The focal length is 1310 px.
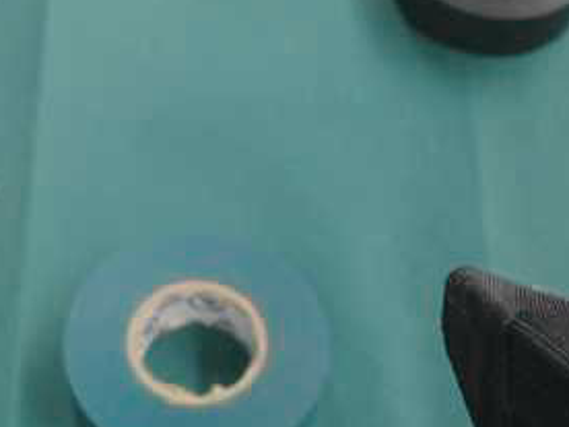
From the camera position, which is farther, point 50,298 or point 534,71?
point 534,71

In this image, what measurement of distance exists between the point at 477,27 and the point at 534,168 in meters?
0.050

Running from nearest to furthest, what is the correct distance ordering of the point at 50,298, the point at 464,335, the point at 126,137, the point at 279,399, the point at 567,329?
1. the point at 567,329
2. the point at 464,335
3. the point at 279,399
4. the point at 50,298
5. the point at 126,137

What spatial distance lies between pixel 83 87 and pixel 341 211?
0.304 ft

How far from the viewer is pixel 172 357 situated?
37.3 cm

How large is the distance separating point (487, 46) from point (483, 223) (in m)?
0.068

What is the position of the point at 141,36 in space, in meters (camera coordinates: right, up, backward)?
(-0.047, 0.059, -0.440)

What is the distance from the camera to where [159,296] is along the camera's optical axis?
14.35 inches

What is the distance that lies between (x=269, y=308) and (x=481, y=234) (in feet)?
0.257

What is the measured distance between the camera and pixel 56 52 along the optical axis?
0.433 meters

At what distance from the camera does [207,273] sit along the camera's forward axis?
37.0 centimetres

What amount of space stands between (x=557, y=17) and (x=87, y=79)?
0.502 ft

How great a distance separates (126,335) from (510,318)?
22.6cm

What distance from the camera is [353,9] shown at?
45.4 cm

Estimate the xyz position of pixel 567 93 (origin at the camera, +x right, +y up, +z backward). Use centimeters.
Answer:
(9.2, 3.9, -44.1)

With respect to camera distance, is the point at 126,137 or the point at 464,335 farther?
the point at 126,137

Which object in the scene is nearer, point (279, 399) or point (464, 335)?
point (464, 335)

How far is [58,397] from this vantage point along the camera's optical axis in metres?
0.364

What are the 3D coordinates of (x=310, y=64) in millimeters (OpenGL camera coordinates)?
(9, 49, -439)

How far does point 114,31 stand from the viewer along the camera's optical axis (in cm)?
44.0

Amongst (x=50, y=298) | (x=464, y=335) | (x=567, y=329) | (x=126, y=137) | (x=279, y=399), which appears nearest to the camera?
(x=567, y=329)

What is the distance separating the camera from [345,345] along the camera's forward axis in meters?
0.381

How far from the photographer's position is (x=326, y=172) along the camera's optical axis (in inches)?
16.33
